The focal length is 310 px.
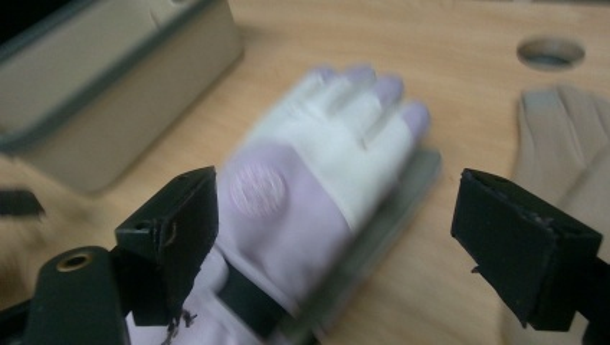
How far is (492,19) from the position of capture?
323 mm

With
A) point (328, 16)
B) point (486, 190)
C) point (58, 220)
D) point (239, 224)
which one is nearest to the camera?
point (486, 190)

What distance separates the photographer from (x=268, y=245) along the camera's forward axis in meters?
0.161

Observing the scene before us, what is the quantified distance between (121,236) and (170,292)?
0.016 meters

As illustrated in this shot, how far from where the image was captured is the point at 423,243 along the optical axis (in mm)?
200

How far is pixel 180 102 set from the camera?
0.327 m

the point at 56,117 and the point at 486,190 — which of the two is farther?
the point at 56,117

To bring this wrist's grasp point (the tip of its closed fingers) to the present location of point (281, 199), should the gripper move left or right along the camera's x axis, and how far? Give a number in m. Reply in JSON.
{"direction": "left", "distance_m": 0.021}

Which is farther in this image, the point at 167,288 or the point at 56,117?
the point at 56,117

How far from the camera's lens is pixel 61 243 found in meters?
0.268

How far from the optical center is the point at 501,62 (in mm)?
283

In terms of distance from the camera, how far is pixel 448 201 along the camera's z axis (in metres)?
0.213

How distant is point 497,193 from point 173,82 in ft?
1.010

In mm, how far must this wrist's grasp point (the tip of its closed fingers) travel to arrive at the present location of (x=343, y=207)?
57

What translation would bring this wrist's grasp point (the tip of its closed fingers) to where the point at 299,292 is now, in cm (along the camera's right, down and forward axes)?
(-1.1, 5.5, 4.6)

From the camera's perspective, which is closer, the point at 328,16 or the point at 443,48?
the point at 443,48

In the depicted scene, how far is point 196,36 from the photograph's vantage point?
31.3 centimetres

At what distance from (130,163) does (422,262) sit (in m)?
0.273

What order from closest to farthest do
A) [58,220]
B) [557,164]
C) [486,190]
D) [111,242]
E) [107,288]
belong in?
1. [107,288]
2. [486,190]
3. [557,164]
4. [111,242]
5. [58,220]

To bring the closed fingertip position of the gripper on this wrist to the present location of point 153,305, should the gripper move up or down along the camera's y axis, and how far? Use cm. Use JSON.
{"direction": "down", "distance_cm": 2.2}

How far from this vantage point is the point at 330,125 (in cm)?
18.9

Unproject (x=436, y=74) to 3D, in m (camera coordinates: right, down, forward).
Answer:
(0.124, -0.092, 0.292)

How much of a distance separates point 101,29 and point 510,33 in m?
0.475

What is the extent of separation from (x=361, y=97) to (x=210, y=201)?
14.0 cm

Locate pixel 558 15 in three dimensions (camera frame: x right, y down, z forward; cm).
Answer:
(24.9, -15.4, 30.4)

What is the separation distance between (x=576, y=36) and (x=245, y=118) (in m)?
0.314

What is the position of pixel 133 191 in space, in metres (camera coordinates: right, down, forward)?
(-0.158, 0.018, 0.287)
